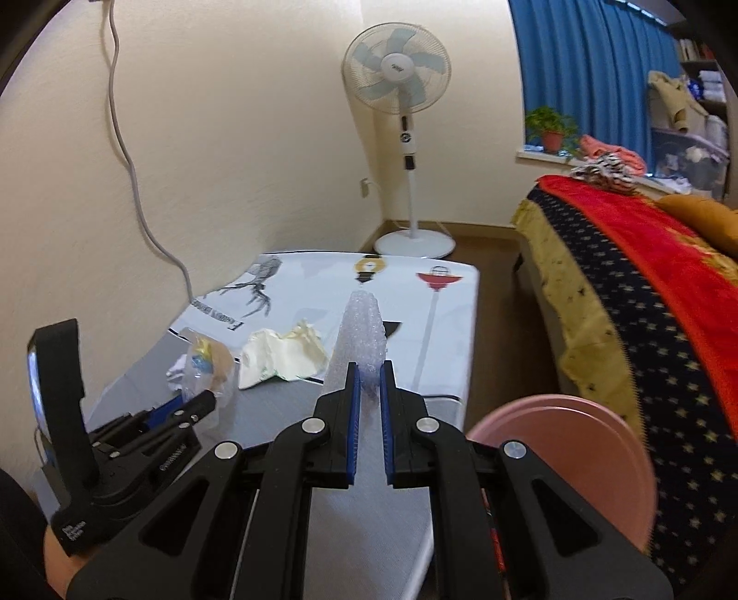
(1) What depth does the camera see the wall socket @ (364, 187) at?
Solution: Approx. 1.243 meters
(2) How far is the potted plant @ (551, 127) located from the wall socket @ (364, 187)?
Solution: Approx. 1.137 meters
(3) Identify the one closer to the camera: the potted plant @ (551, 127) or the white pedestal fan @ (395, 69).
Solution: The white pedestal fan
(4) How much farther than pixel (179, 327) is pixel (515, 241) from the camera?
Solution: Approx. 0.975 meters
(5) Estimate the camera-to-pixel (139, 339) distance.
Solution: Approx. 0.350 meters
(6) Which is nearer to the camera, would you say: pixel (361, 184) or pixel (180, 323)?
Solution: Pixel (180, 323)
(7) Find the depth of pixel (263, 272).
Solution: Approx. 0.578 meters
